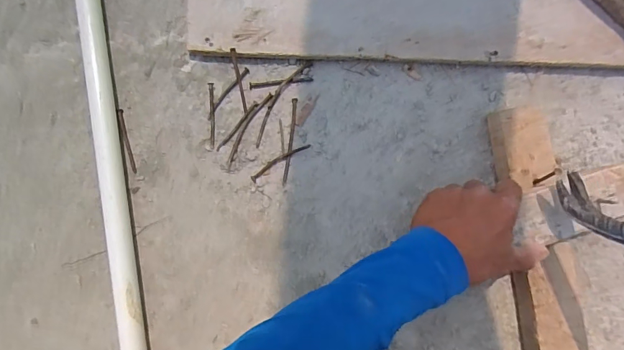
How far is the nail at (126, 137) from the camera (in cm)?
47.6
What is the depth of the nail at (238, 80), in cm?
48.6
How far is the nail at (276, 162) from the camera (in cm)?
48.2
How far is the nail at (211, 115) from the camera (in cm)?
48.3
